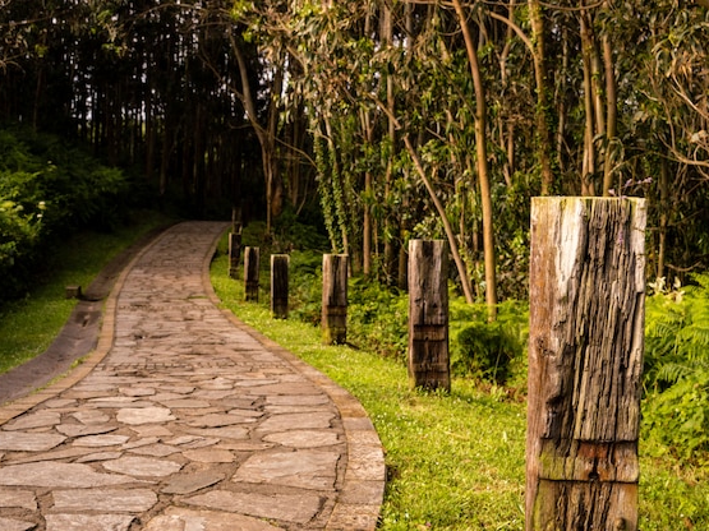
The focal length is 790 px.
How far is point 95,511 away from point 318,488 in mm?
1112

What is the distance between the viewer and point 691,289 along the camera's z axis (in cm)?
780

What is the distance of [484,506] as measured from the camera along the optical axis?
12.6 ft

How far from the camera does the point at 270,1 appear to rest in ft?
50.7

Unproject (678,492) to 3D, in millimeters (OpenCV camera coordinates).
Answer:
(1877, 1312, 4570)

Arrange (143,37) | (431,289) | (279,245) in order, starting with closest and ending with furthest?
(431,289) → (279,245) → (143,37)

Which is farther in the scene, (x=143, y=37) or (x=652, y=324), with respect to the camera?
(x=143, y=37)

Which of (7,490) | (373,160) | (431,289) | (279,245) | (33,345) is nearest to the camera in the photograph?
(7,490)

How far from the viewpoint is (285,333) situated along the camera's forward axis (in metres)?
11.0

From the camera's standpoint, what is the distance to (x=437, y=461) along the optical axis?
4584 millimetres

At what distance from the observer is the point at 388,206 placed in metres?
13.7

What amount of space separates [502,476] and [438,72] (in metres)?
7.06

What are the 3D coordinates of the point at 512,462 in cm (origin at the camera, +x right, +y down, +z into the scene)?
(94, 117, 466)

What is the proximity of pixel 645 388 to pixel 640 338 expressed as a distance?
4.08 m

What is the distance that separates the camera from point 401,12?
49.1 ft

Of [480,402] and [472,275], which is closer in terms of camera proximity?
[480,402]

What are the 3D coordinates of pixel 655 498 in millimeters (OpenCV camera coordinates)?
(1672, 1293, 4380)

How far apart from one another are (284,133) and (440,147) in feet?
66.8

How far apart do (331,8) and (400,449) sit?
7821 mm

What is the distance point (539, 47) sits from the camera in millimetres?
9387

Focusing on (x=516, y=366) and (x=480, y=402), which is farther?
(x=516, y=366)

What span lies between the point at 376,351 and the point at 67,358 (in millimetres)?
4150

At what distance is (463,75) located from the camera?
33.5 ft
